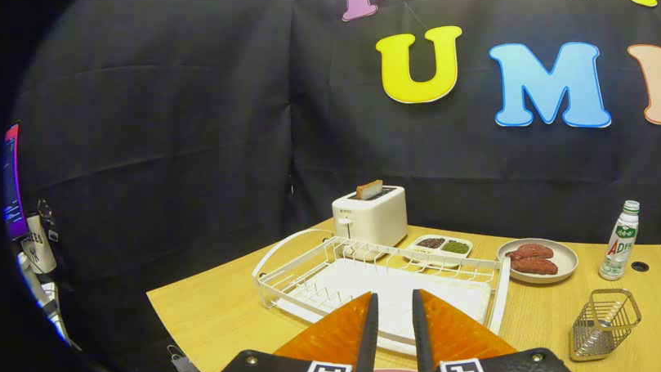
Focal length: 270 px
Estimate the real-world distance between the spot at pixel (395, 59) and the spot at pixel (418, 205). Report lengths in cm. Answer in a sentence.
The distance from the spot at pixel (395, 59) to the spot at pixel (418, 205) is 61.6 cm.
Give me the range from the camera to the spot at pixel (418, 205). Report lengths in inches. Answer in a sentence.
Relative to the camera, the spot at pixel (418, 205) sits at a depth of 34.2 in.
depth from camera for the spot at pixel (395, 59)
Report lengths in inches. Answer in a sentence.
The distance between the lens and the spot at pixel (395, 59) is 33.8 in.
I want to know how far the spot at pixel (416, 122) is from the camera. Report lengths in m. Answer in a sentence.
The spot at pixel (416, 122) is at a depth of 0.839 m.
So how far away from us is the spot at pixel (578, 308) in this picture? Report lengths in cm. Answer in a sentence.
The spot at pixel (578, 308) is at a depth of 26.4 cm.
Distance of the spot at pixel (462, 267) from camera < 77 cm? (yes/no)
yes
